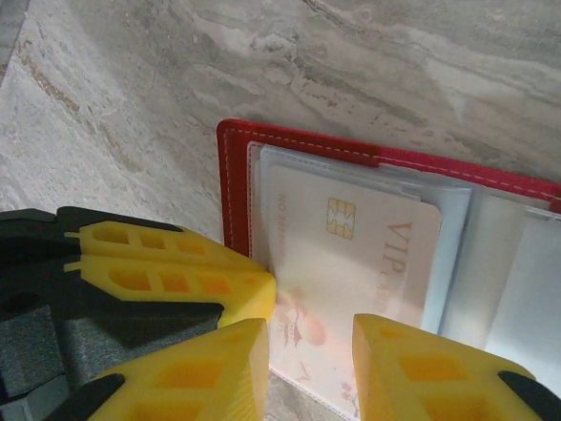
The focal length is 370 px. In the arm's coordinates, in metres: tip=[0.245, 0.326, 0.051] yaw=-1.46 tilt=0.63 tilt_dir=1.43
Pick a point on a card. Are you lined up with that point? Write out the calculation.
Card: at (353, 248)
Going straight down, the gripper lands at: (356, 289)
Offset right in the image: about -0.001 m
Offset up in the image: about 0.014 m
Image right, in the arm's axes = (cos(yaw), sin(yaw)) = (cos(-1.46), sin(-1.46)) = (0.111, -0.994)
Image up, in the arm's axes = (-sin(yaw), cos(yaw)) = (0.994, 0.111)
Move = offset right * image right + offset up * image up = -0.001 * (0.111, -0.994) + 0.014 * (0.994, 0.111) = (0.014, 0.003) m
Target = tip + move = (0.245, 0.326) + (0.014, 0.003) = (0.259, 0.329) m
Length of the move = sqrt(0.014^2 + 0.003^2) = 0.014 m
Lined up (within 0.02 m)? 0.014 < 0.02, so yes
